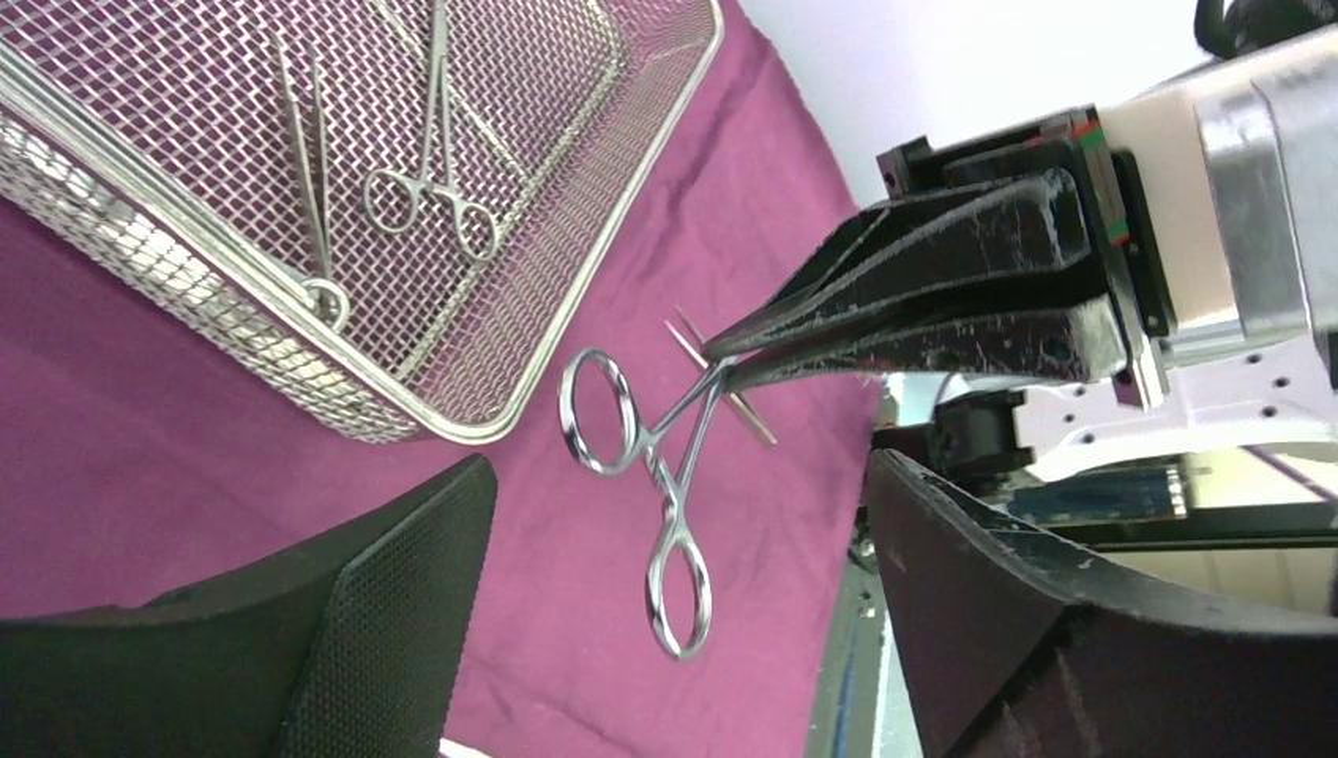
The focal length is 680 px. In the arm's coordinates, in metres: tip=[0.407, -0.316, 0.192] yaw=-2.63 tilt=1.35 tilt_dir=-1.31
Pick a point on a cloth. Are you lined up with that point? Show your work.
Cloth: at (174, 474)
Where the gripper would land if it went straight down: (341, 536)
Error right in the picture: about -0.057 m
Error up in the picture: about 0.013 m
Picture right, in the arm's axes = (cos(yaw), sin(yaw)) = (cos(-2.63), sin(-2.63)) = (-0.872, -0.490)
Picture up, in the arm's axes = (-sin(yaw), cos(yaw)) = (0.490, -0.872)
Move = error right * picture right + error up * picture up = -0.057 * (-0.872, -0.490) + 0.013 * (0.490, -0.872) = (0.056, 0.017) m
Goal = tip + move = (0.407, -0.316) + (0.056, 0.017) = (0.463, -0.299) m
Distance to move = sqrt(0.056^2 + 0.017^2) = 0.059 m
Lined up (within 0.02 m)? 0.059 >= 0.02, so no
